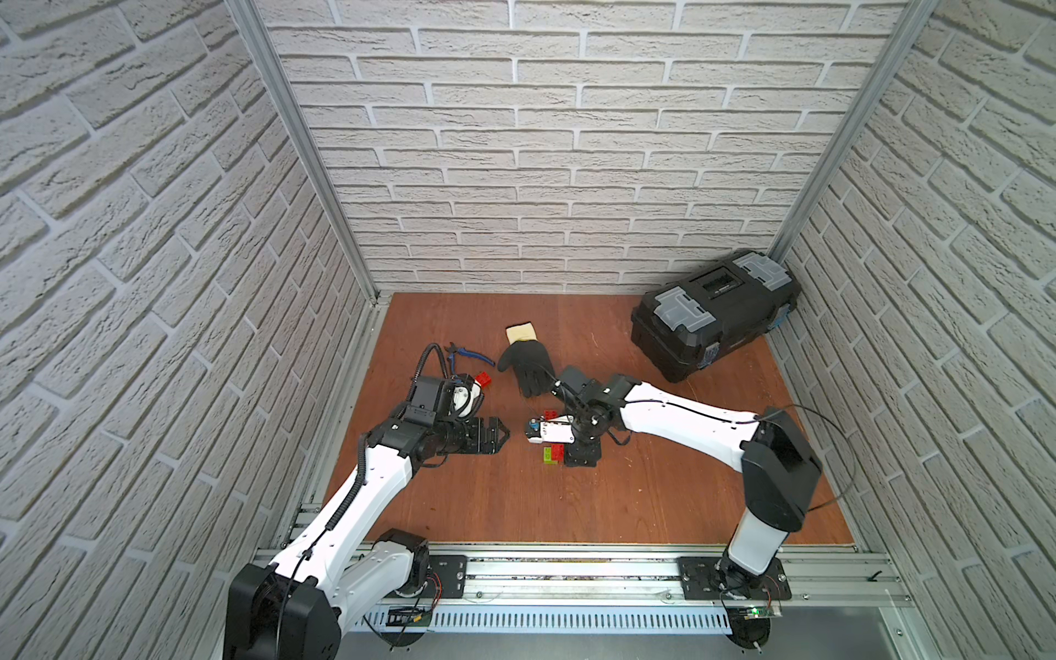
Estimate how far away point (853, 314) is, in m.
0.870
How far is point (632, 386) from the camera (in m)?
0.614
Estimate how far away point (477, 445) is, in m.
0.705
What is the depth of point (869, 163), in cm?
83.2
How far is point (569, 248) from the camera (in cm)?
114.6
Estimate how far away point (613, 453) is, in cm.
91.8
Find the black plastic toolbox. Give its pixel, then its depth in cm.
(685, 324), 92.5 cm
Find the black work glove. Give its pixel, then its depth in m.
(527, 357), 1.079 m
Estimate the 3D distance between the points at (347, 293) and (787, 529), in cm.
113.0
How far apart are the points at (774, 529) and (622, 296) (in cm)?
82.4
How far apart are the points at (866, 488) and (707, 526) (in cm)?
34.4
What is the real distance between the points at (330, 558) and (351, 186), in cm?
87.2
